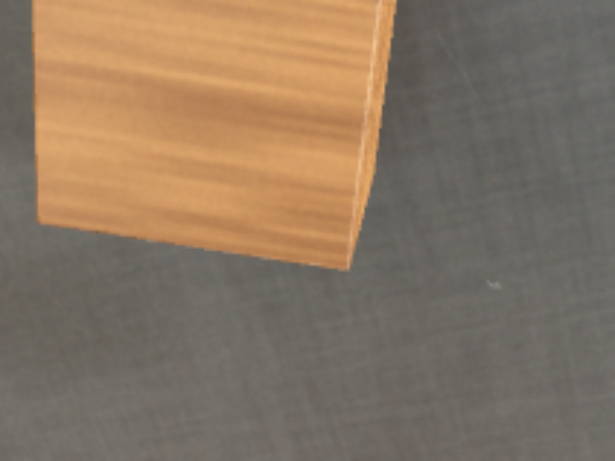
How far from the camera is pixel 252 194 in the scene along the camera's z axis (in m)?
0.126

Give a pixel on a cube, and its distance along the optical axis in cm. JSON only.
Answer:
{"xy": [208, 59], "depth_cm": 12.1}

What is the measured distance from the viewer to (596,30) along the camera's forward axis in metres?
0.149

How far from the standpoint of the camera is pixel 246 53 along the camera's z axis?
120 millimetres

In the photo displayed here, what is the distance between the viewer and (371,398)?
0.175 meters

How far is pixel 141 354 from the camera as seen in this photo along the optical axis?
0.178 m

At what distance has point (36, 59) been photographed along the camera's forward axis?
0.405ft

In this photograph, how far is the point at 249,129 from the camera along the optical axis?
123 millimetres

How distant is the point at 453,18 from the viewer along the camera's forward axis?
152 mm
